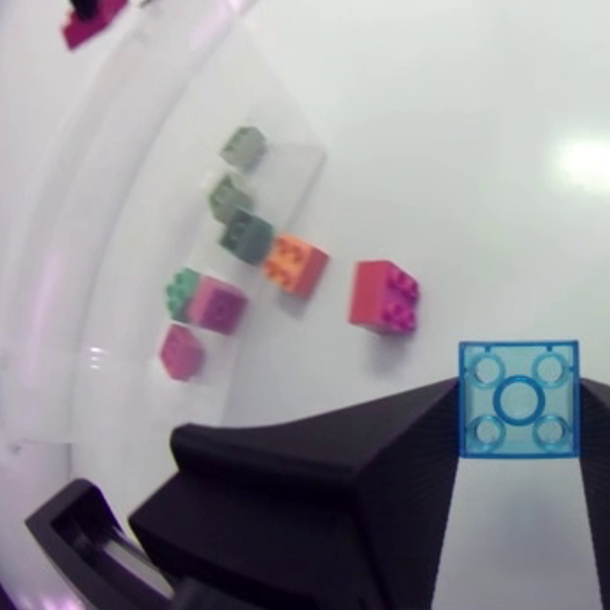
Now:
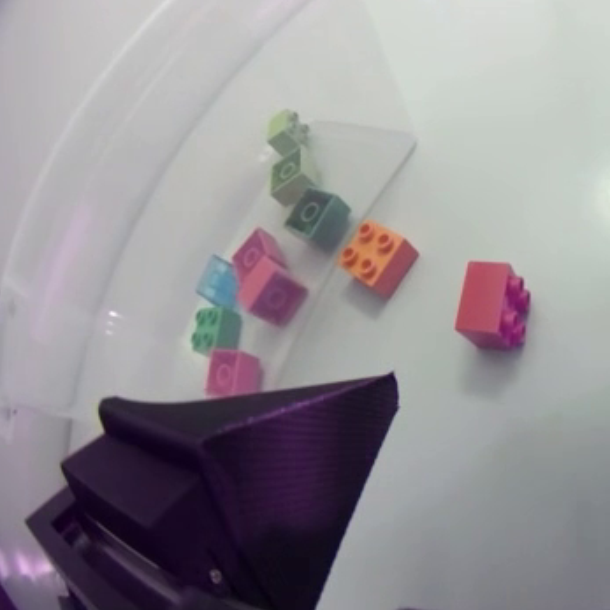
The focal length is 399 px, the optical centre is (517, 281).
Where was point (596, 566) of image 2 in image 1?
[498, 527]
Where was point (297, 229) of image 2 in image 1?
[230, 248]
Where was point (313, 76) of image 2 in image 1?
[218, 118]
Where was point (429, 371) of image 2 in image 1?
[344, 359]
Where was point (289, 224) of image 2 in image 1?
[223, 243]
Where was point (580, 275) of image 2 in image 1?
[462, 260]
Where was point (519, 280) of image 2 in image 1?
[399, 273]
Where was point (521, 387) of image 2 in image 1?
[416, 367]
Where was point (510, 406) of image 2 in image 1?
[409, 384]
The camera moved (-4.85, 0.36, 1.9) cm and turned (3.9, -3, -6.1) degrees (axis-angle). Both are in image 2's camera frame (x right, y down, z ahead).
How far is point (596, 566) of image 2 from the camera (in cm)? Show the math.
In image 1: (498, 527)
Lens distortion: too large to triangulate
Estimated depth ~ 13.9 cm
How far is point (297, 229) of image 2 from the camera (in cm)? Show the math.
In image 1: (230, 248)
Lens distortion: too large to triangulate
Estimated depth ~ 19.4 cm
